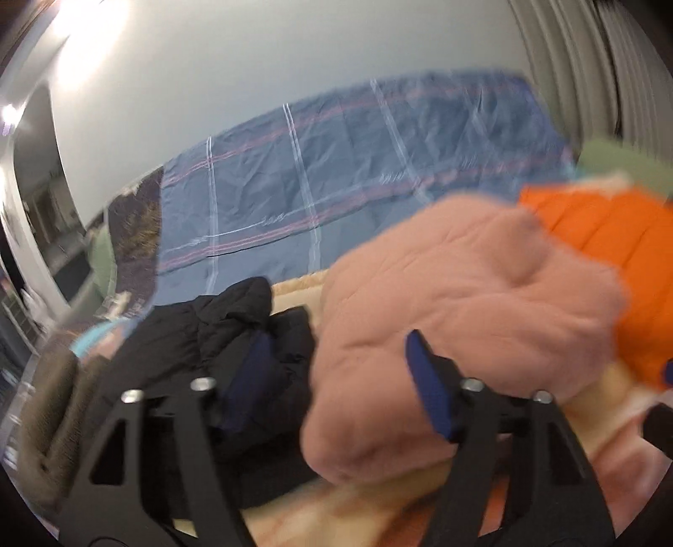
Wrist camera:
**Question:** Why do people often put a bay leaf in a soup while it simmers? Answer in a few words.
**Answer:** to add flavour

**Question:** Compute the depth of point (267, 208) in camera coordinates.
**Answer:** 748 millimeters

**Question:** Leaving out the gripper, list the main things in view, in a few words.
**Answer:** black, pink and orange padded bundles, blue plaid cloth, brownish bundle, pale patterned fabric, grey curtain

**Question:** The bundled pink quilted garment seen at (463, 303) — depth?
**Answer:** 133 millimeters

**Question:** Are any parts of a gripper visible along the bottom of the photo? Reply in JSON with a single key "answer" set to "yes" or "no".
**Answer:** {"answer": "yes"}

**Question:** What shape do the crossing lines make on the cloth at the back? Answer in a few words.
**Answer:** large rectangles

